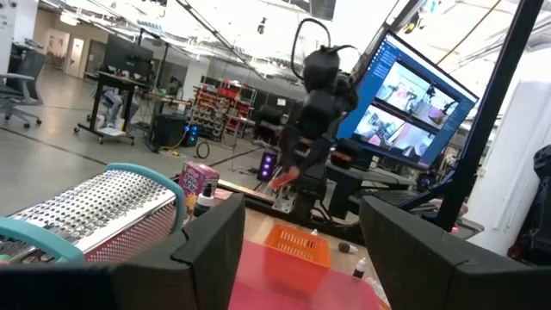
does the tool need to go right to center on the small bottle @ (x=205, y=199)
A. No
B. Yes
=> A
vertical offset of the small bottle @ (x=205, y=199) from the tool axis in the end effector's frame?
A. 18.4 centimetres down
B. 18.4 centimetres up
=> A
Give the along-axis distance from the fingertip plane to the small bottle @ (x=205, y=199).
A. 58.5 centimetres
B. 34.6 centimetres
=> B
